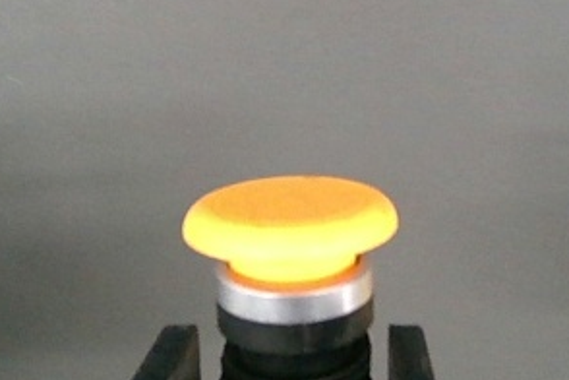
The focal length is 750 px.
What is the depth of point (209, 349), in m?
0.36
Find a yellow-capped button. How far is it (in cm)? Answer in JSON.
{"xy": [287, 227], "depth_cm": 13.0}
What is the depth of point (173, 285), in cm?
35.7
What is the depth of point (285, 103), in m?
0.34
